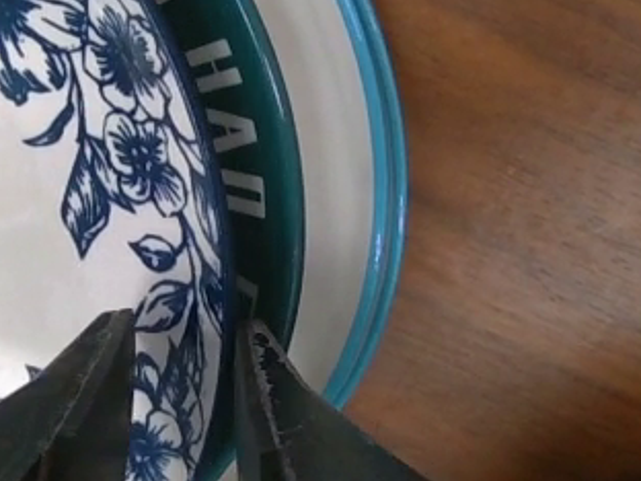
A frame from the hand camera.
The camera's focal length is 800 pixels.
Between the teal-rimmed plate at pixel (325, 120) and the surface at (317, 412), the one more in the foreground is the surface at (317, 412).
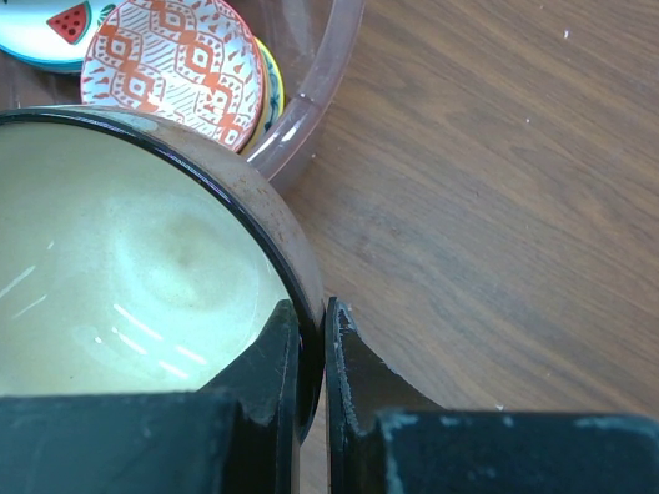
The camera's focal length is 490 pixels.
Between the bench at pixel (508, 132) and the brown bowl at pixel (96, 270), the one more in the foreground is the brown bowl.
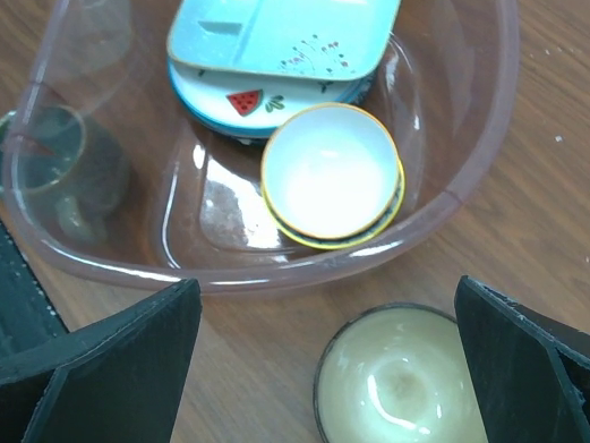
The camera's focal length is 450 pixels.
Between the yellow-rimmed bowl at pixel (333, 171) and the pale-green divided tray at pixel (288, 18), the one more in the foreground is the yellow-rimmed bowl.
